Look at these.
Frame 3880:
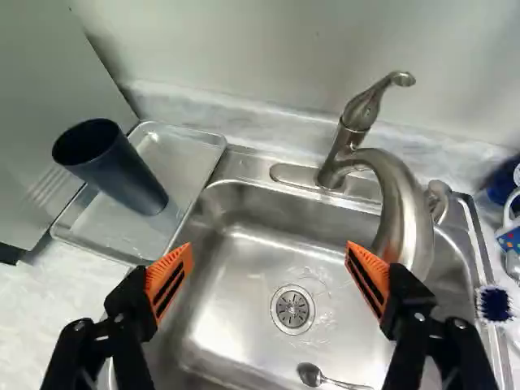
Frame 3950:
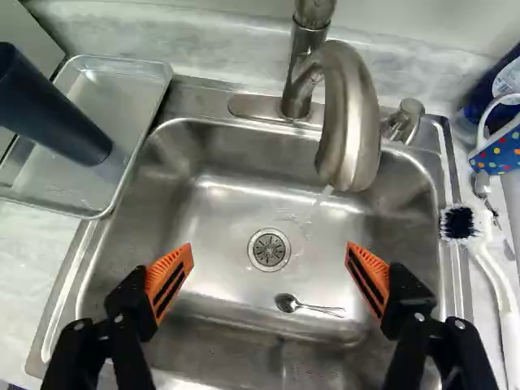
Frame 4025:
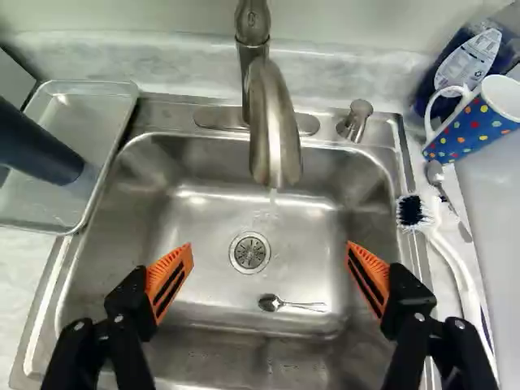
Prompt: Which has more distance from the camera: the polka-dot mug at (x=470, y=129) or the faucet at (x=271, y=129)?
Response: polka-dot mug

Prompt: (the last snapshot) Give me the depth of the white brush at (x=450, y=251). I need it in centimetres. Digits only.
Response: 30.9

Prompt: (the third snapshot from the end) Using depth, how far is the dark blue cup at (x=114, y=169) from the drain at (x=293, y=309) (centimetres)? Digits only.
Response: 48.2

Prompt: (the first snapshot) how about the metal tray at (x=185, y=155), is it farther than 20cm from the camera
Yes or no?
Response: yes

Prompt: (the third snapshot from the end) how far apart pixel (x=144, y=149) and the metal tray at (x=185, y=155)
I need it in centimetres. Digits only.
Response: 10.8

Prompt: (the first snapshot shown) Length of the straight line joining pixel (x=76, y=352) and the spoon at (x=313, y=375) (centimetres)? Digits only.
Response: 50.1

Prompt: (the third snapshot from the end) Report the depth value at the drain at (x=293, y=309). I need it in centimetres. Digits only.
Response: 49.8

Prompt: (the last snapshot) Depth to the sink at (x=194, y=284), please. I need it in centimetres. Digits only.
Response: 49.6

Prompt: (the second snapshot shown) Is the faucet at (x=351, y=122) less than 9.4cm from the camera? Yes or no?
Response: no

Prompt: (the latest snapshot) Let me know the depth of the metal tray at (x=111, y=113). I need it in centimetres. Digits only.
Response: 40.4

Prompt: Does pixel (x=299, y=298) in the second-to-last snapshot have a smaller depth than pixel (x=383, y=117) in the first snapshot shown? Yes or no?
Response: no

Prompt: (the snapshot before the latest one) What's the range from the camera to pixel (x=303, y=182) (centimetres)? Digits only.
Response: 51.3

